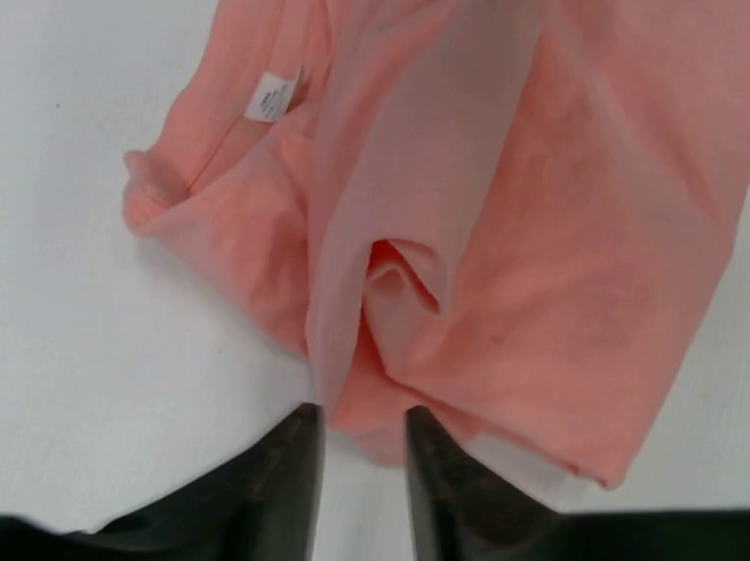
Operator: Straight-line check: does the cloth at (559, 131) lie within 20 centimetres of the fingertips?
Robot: Yes.
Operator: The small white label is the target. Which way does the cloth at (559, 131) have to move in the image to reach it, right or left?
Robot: Left.
